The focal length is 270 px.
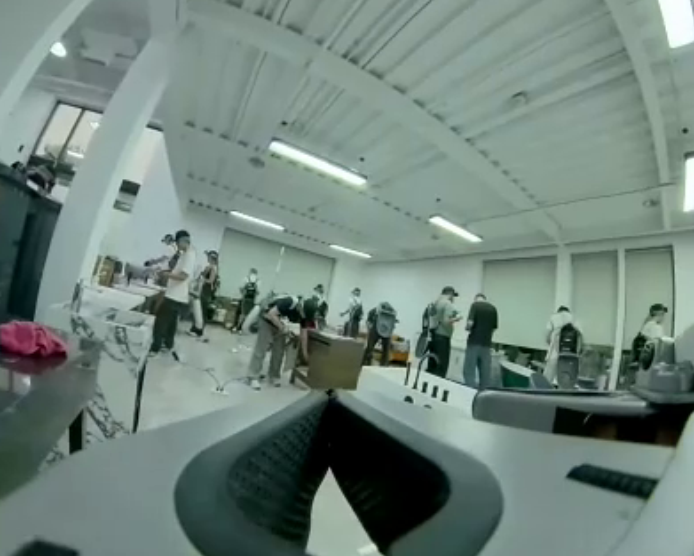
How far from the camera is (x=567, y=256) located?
4.155 m

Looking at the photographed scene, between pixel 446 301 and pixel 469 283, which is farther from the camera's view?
pixel 469 283

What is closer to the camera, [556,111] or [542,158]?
[556,111]

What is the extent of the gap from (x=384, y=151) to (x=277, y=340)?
263.6 cm

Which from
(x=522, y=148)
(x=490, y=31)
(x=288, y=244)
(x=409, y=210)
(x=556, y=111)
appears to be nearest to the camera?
(x=490, y=31)

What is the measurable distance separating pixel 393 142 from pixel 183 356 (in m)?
3.748

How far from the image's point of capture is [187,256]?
307.2 cm

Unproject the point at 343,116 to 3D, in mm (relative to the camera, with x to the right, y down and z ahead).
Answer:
(-17, -1664, 2511)

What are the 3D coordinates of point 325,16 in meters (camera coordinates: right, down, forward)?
(-0.116, -1.849, 1.430)

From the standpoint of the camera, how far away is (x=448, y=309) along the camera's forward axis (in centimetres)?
404.6

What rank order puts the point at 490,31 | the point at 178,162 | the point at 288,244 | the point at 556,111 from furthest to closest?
the point at 288,244, the point at 178,162, the point at 556,111, the point at 490,31

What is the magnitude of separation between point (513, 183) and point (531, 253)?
2.201 m

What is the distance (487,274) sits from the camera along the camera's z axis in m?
5.333

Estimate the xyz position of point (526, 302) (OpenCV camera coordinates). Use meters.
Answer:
(3.362, 0.497, 4.631)

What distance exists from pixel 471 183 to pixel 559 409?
377.4 centimetres

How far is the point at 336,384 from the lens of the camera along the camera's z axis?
2.942 metres

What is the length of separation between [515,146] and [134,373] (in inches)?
140.63

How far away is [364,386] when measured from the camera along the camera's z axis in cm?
258.8

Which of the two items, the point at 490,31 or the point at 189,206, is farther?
the point at 189,206

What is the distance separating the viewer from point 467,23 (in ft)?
4.363

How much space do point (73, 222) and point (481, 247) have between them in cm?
587.2

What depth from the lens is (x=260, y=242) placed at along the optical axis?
5036mm

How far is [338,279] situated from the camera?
5.771 meters
